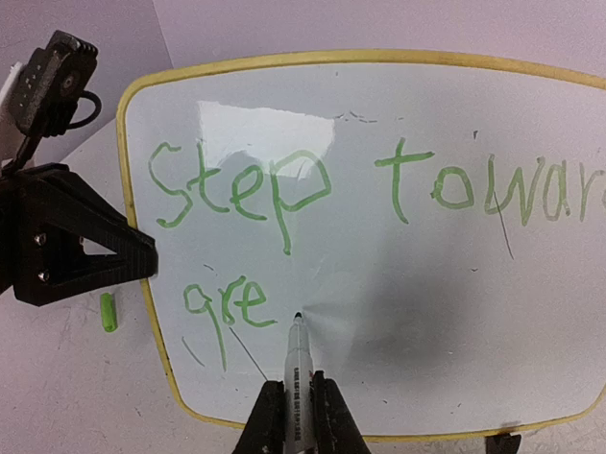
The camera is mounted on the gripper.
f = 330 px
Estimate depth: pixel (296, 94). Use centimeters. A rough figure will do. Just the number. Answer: 13
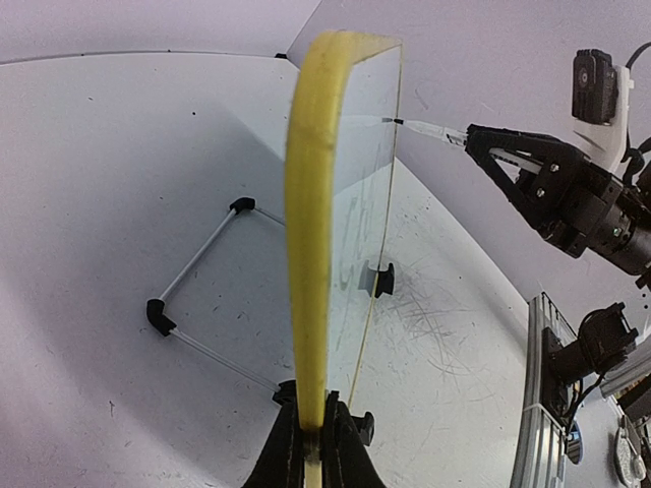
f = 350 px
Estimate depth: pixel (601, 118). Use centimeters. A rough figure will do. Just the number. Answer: 17
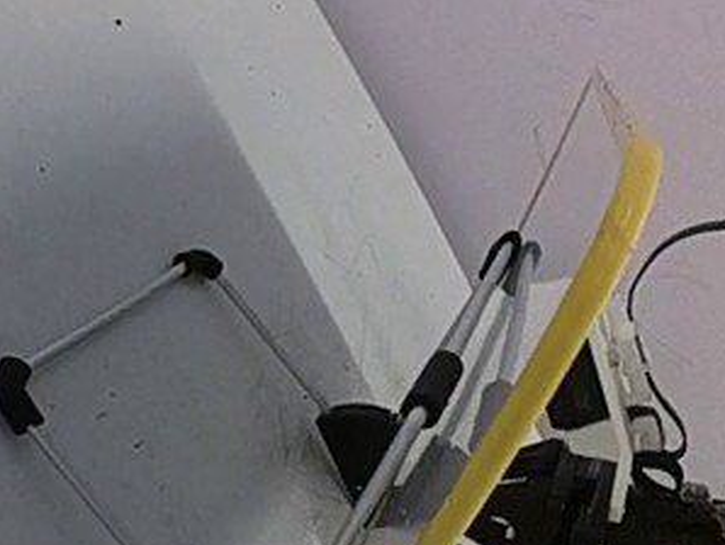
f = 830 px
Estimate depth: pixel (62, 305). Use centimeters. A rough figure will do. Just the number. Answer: 29
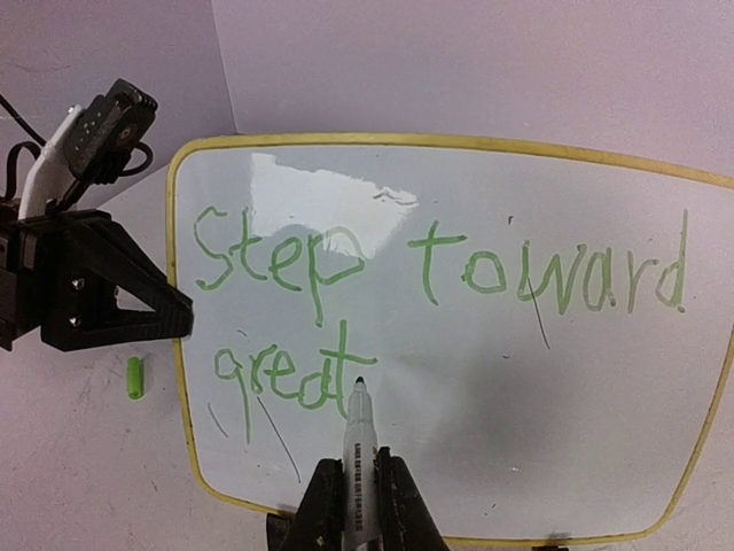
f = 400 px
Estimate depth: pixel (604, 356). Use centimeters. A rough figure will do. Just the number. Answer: 15
